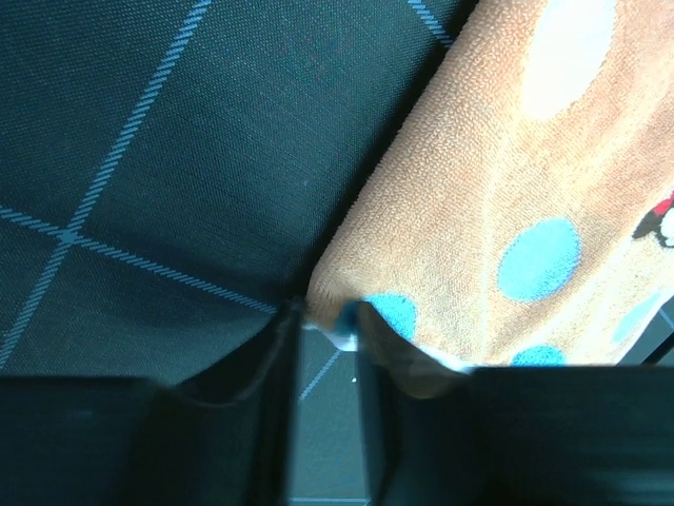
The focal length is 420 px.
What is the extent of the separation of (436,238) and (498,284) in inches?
1.92

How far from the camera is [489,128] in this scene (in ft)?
0.430

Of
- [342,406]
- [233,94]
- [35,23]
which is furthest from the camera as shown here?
[342,406]

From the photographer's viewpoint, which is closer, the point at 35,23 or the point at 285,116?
the point at 35,23

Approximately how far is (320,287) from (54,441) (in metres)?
0.115

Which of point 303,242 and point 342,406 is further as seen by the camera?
point 342,406

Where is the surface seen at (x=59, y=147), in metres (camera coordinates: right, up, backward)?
(-0.067, 0.026, -0.098)

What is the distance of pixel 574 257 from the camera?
18.6cm

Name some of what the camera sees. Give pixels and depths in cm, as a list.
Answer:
- towel [495, 200]: 15.1 cm

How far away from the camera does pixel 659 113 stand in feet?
0.542

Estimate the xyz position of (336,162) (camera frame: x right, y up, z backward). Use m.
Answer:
(0.000, 0.029, -0.130)

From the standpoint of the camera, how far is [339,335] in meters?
0.154

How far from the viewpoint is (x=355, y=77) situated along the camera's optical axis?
0.118m

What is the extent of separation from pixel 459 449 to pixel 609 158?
16.7 cm

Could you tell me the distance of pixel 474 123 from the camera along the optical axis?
128mm

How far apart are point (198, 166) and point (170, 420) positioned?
0.087m

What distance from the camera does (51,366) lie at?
0.127m

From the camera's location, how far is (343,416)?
0.204 m
